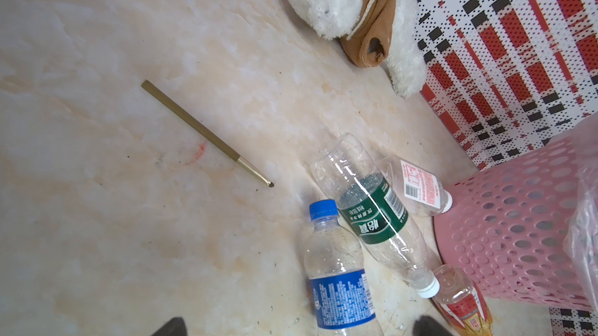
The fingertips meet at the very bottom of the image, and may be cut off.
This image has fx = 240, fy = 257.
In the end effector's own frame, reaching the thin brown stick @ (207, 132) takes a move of 8.8 cm left, 3.8 cm up and 16.6 cm forward.
